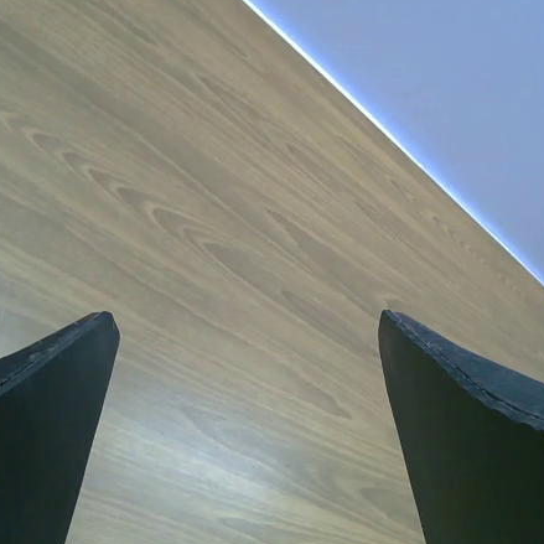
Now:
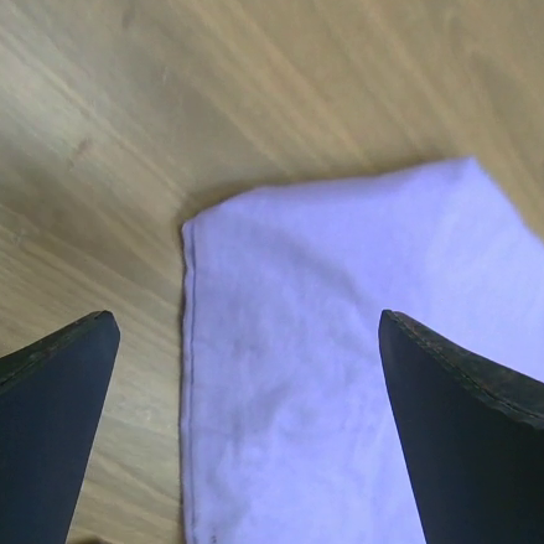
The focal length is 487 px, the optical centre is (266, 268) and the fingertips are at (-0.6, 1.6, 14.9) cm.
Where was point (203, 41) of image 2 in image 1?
[24, 287]
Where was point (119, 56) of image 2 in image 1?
out of view
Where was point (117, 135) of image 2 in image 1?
out of view
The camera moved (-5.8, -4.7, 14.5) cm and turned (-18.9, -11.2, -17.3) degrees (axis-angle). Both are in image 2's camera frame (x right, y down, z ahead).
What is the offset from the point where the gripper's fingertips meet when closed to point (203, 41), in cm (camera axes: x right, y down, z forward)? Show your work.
In image 1: (24, 287)
Lens distortion: small
With the camera's turn undone = (24, 287) rotated by (18.9, 11.2, 17.3) degrees = (151, 69)
Parallax in x = 151 - 203 = -52 px
Pixels from centre = 151 - 266 = -115 px
Depth = (focal length · move right - pixels from centre · move ahead) / parallax = (487 · (-5.8) - (-115) · 14.5) / (-52) = (-2824.6 - (-1667.5)) / (-52) = -1157.1 / (-52) = 22.3 cm
Right of the camera = (x - centre x) · depth / focal length = (203 - 266) · 22.3 / 487 = -2.9 cm
Down from the camera = (y - centre y) · depth / focal length = (41 - 268) · 22.3 / 487 = -10.4 cm
From the fingertips = (right, down, depth) - fingertips = (-2.9, -10.4, 22.3) - (-0.6, 1.6, 14.9) = (-2.3, -12.0, 7.4) cm
Is that point where the fingertips would close? no
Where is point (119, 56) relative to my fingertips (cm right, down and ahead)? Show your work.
In image 1: out of view, so can't triangulate
Estimated depth ≈ 19.9 cm
Right of the camera ≈ -6.1 cm
Down from the camera ≈ -8.8 cm
From the fingertips = (right, down, depth) - fingertips = (-6.1, -8.8, 19.9) - (-0.6, 1.6, 14.9) = (-5.5, -10.4, 5.0) cm
Is that point where the fingertips would close? no
